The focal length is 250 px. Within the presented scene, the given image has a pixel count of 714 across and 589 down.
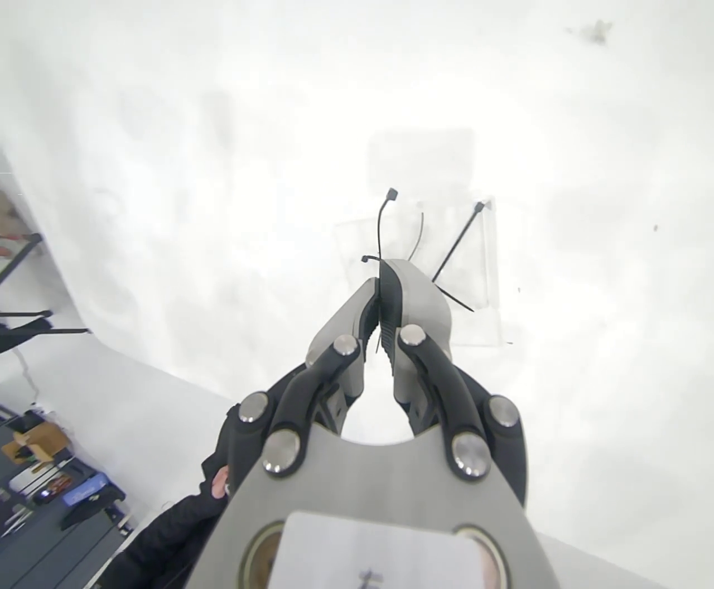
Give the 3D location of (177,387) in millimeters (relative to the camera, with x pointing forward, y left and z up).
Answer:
(1752, 1416, -790)

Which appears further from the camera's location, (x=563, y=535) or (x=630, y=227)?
(x=563, y=535)

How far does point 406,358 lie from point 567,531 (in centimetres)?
34.6

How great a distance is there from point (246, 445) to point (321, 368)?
0.026 metres

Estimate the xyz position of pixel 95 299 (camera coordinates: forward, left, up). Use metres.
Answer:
(0.336, 0.384, -0.032)

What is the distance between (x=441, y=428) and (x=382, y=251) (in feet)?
0.469

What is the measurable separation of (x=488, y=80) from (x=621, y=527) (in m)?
0.401

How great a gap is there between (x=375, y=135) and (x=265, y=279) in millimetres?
163

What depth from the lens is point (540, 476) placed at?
23.7cm

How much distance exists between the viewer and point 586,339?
177 mm

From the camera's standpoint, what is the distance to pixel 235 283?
25.2 cm

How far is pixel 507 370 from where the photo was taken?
0.668 ft

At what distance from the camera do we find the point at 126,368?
1.855 m

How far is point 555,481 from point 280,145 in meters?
0.379

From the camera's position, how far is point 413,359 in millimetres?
80

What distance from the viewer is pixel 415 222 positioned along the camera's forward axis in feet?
0.583

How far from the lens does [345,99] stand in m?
0.159

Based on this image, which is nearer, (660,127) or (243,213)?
(660,127)

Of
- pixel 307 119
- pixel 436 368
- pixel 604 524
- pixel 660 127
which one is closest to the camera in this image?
pixel 436 368

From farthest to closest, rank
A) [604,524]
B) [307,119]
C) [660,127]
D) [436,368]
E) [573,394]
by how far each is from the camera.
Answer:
[604,524]
[573,394]
[307,119]
[660,127]
[436,368]

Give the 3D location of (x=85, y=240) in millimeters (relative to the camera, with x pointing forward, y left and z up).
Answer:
(289, 342, 41)

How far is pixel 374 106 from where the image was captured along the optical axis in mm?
156

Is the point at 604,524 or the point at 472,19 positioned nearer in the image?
the point at 472,19
